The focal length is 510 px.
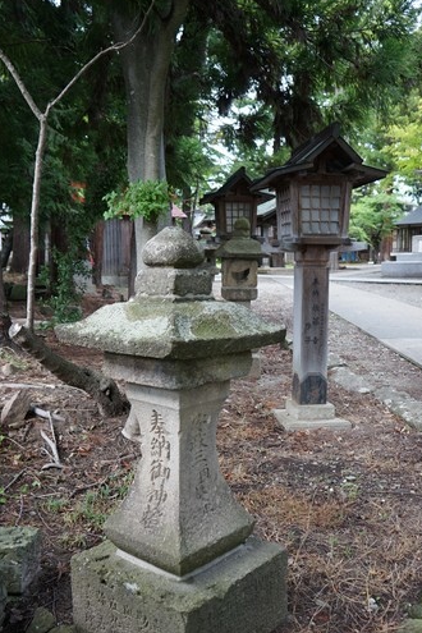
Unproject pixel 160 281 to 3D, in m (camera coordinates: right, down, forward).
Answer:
(-0.20, -0.14, 2.03)

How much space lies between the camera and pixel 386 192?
3067cm

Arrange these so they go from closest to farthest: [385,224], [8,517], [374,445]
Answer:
[8,517] → [374,445] → [385,224]

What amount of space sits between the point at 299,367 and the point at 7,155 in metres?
4.65

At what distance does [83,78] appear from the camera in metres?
6.78

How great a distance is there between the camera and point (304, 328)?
195 inches

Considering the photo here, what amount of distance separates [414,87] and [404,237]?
28474 mm

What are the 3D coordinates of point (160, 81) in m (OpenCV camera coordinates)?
(-0.55, -2.56, 5.62)

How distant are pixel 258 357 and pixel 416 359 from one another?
2226mm

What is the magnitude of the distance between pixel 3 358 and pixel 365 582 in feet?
16.4

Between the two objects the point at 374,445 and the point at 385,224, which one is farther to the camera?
the point at 385,224

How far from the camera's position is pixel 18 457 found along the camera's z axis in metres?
3.71

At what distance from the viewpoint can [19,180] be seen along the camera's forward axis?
6536mm

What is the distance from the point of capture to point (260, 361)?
6873 millimetres

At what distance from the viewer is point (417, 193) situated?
114 feet

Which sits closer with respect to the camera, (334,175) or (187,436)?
(187,436)

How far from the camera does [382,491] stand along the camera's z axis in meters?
3.43

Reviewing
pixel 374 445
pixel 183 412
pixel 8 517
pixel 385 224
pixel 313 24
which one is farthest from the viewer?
pixel 385 224

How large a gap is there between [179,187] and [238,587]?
831 centimetres

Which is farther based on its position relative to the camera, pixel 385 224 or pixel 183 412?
pixel 385 224

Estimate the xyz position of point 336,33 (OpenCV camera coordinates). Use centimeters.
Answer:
(160, -358, 659)

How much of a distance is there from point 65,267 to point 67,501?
6209 mm

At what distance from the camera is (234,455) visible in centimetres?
397
